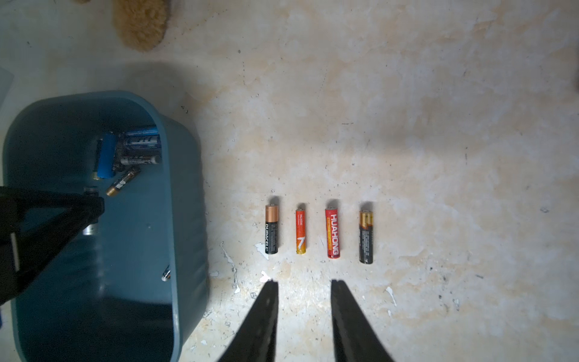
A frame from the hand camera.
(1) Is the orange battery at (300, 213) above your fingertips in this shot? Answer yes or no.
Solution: Yes.
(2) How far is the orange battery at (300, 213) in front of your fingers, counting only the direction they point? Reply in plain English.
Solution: The along-axis distance from the fingertips to the orange battery at (300, 213) works out to 11.4 centimeters.
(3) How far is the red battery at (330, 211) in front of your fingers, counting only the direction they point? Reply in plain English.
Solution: The along-axis distance from the fingertips to the red battery at (330, 211) works out to 11.0 centimeters.
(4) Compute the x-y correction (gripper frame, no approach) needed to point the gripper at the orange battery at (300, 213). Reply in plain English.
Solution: To line the gripper up with the orange battery at (300, 213) in its own frame, it should move 0.1 centimeters right and 3.8 centimeters down.
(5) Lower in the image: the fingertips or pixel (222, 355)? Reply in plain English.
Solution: In the image, pixel (222, 355) appears lower than the fingertips.
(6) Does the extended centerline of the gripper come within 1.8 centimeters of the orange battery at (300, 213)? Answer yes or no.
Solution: No.
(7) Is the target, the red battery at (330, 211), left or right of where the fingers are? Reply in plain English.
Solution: To bring the tool in line with the red battery at (330, 211), nudge it right.
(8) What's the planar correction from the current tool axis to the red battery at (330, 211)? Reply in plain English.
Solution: Aligning the claw with the red battery at (330, 211) in the end effector's frame takes 3.1 centimeters right and 3.3 centimeters down.
